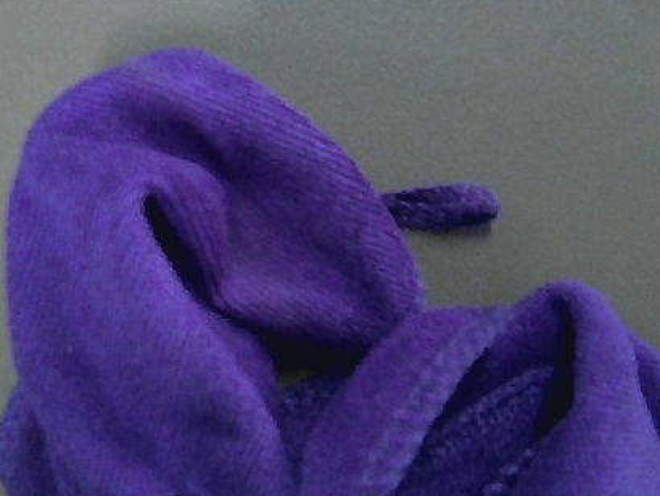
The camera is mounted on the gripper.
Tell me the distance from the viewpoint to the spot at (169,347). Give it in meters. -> 0.121 meters
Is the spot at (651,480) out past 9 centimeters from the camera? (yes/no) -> yes
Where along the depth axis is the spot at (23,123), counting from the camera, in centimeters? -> 15.4 centimeters
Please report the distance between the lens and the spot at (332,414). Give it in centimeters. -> 13.3 centimeters
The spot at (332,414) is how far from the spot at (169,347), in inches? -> 1.3 inches
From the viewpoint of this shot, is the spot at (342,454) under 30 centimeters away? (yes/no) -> yes
